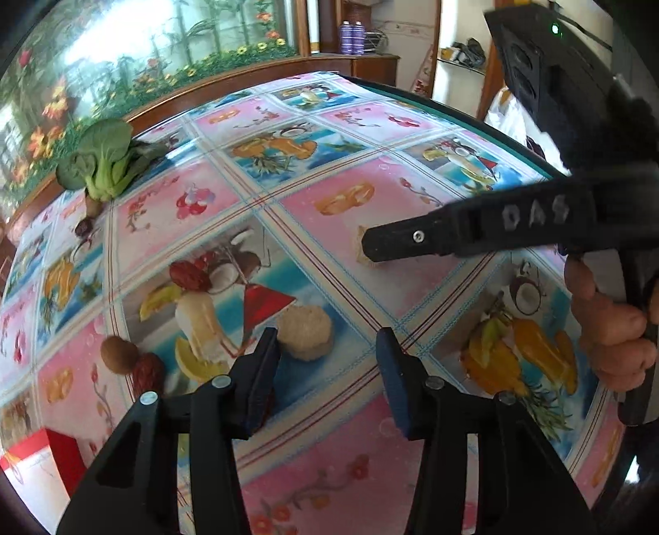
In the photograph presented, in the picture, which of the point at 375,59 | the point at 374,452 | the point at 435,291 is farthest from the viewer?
the point at 375,59

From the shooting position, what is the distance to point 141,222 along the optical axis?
18.5cm

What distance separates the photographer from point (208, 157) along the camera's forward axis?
24.3 cm

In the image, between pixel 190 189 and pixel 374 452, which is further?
pixel 190 189

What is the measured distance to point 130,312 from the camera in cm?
13.1

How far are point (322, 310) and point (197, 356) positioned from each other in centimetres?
7.3

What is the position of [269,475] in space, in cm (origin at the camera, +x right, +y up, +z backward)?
(-2.5, -9.1, -8.3)

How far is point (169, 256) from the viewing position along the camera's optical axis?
15.9 cm

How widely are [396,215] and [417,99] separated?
13.18 inches

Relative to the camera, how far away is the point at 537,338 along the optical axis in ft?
0.368

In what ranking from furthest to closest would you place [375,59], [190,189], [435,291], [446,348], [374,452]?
[375,59] > [190,189] > [435,291] > [446,348] > [374,452]

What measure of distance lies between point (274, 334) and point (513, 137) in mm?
1055

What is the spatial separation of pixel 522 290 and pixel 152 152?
375 mm

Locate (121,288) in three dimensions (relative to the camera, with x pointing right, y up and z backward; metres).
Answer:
(-0.153, -0.013, -0.143)

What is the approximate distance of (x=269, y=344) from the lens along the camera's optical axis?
0.098 metres

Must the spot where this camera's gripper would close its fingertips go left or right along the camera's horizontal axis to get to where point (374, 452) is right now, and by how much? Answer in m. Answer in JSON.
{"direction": "right", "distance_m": 0.021}

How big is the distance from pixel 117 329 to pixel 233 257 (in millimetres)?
100

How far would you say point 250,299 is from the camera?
0.137 metres

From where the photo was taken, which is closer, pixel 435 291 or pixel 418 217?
pixel 418 217

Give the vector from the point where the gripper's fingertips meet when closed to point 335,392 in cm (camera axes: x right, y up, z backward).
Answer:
(0.4, -2.1, 2.3)

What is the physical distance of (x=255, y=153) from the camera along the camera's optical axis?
237 millimetres

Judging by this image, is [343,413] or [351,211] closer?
[343,413]

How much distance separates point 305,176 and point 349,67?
126.8 cm

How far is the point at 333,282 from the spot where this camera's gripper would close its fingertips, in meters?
0.031

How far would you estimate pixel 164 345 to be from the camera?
120 millimetres

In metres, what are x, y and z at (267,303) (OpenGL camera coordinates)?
(-0.033, -0.018, -0.136)

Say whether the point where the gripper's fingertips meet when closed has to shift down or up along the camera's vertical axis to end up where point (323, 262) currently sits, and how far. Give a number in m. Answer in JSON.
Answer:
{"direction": "up", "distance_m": 0.040}
